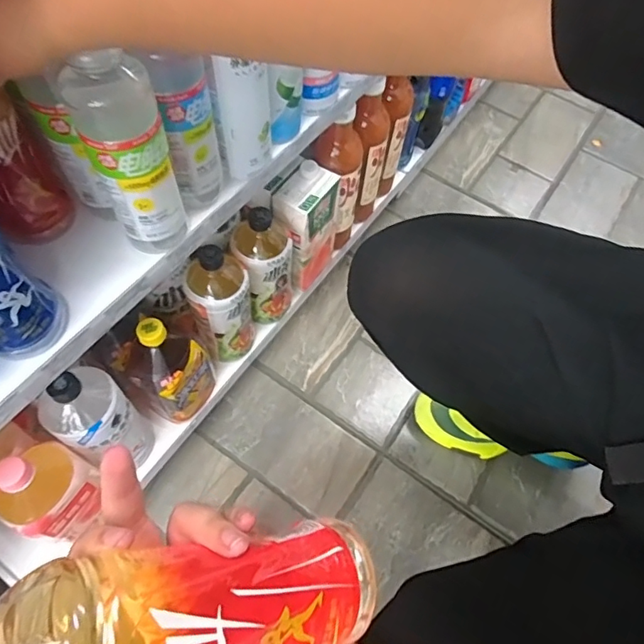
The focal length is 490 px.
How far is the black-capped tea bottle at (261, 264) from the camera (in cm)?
71.8
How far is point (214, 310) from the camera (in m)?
0.650
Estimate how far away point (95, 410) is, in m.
0.544
